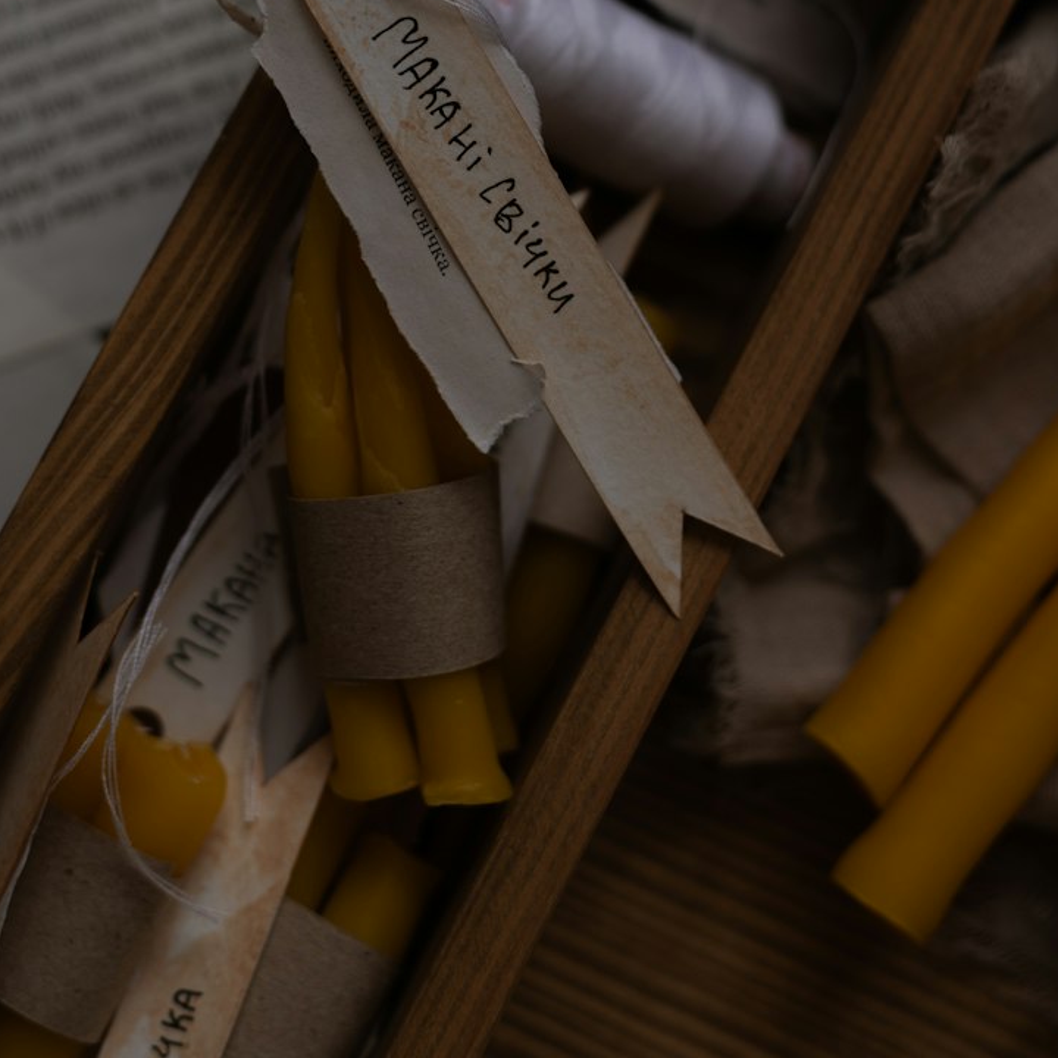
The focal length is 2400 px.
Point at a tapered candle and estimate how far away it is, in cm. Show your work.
Pixel: (334, 479)
Opposite edges: (316, 180), (373, 797)
Span in pixels = sqrt((373 - 316)^2 + (797 - 180)^2) = 620 px
Real span ≈ 10.0 cm
Distance from the camera = focal length * real span / span in pixels = 2400 * 10.0 / 620 = 38.7 cm
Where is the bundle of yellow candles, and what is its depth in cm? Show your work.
Pixel: (382, 454)
Opposite edges: (316, 181), (440, 803)
Span in pixels = sqrt((440 - 316)^2 + (803 - 181)^2) = 634 px
Real span ≈ 10.2 cm
Distance from the camera = focal length * real span / span in pixels = 2400 * 10.2 / 634 = 38.6 cm
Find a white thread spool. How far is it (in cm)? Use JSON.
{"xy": [642, 100], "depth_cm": 41.8}
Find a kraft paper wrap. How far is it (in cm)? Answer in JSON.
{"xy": [303, 1019], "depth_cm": 39.3}
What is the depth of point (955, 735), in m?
0.42
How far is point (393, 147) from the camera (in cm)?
37.6
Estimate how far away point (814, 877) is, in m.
0.45
